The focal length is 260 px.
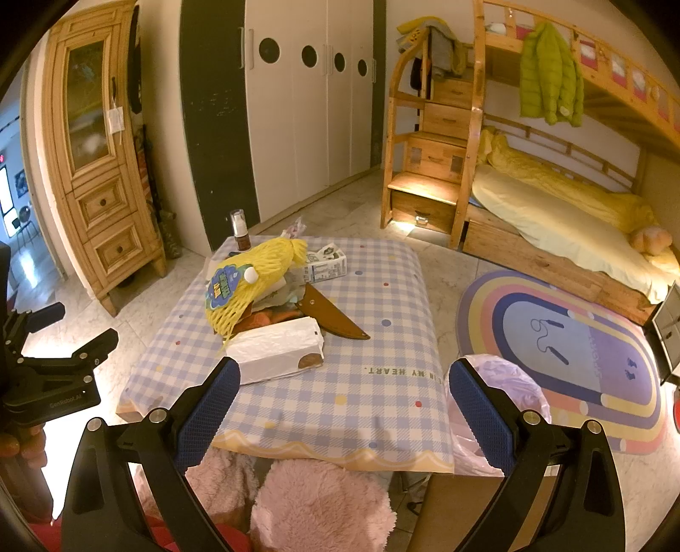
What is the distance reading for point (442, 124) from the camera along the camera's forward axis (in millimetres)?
1571

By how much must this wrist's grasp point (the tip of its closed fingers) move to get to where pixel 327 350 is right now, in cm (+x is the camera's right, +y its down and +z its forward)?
(-2.4, 4.9, 23.2)

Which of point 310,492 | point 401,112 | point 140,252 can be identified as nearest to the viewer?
point 310,492

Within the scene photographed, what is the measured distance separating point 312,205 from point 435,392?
5.730ft

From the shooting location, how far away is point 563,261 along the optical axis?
3.361 ft

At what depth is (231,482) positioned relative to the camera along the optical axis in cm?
24.3

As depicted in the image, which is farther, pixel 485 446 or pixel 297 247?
pixel 297 247

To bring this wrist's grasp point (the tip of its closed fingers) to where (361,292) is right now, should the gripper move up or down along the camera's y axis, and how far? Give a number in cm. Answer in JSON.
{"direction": "up", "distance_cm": 3.1}

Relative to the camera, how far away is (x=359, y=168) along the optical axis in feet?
7.58

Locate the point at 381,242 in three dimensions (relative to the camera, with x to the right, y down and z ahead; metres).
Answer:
(0.089, -0.108, 0.596)

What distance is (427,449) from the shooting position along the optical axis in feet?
0.81

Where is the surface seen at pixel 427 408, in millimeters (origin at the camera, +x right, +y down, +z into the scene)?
(105, 149, 291)

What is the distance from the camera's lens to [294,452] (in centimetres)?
23.9

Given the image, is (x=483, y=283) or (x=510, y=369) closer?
(x=510, y=369)

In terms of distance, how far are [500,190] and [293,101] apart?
4.285 ft

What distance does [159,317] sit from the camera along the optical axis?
973 millimetres

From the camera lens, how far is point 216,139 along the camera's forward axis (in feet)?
3.26

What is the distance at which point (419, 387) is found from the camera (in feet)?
1.03

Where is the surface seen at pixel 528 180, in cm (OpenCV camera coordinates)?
(145.2, -85.8, 155.5)

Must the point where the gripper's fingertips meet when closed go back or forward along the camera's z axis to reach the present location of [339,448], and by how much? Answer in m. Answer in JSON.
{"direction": "forward", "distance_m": 0.118}

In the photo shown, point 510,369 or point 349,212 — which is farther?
point 349,212

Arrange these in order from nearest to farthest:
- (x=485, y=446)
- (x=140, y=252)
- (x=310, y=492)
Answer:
(x=485, y=446) → (x=310, y=492) → (x=140, y=252)

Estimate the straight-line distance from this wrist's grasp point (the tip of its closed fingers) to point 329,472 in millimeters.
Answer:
183

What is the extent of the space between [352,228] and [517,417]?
156.5 centimetres

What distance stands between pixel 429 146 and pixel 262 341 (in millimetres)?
1613

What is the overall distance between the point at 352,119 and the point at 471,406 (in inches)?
92.36

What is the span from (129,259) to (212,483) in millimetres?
1195
